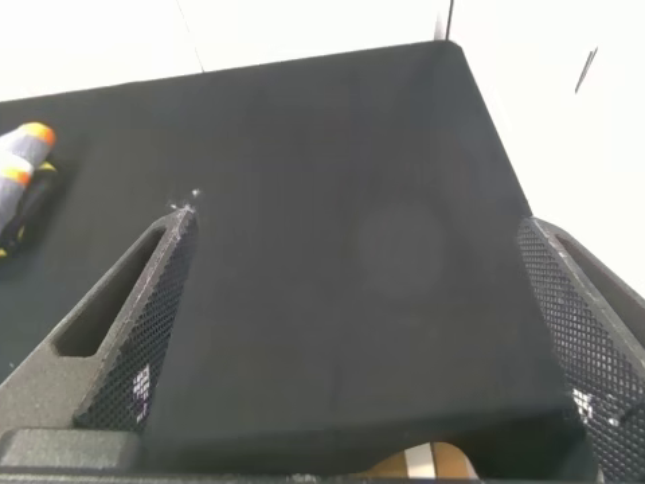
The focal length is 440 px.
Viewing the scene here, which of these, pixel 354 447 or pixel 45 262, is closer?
pixel 354 447

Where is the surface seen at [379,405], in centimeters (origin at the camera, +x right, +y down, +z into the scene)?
(5.5, 15.6, 41.5)

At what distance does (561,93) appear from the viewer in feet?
1.42

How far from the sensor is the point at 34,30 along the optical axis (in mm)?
695

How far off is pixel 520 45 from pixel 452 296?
0.989 feet

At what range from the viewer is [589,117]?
1.295 ft

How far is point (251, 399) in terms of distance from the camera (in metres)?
0.43

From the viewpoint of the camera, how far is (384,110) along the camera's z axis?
25.67 inches

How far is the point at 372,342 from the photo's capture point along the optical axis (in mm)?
450

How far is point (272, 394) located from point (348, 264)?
16.6cm

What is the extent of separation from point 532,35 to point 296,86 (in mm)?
360

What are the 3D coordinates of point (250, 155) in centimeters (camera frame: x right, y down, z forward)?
(-10.3, -12.4, 62.6)

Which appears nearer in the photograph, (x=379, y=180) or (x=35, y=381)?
(x=35, y=381)

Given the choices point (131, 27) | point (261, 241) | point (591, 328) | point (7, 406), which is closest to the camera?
point (7, 406)

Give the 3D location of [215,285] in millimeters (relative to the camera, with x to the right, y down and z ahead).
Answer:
(-124, 51, 508)

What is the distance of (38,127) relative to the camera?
0.62 metres

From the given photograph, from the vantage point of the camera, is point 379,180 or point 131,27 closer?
point 379,180

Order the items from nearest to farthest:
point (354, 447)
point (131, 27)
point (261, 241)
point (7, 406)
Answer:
1. point (7, 406)
2. point (354, 447)
3. point (261, 241)
4. point (131, 27)

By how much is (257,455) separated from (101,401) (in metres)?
0.38

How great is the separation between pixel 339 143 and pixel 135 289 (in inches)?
21.66

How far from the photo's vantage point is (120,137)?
0.69m

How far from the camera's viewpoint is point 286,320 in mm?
473

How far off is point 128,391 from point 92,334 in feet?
0.05
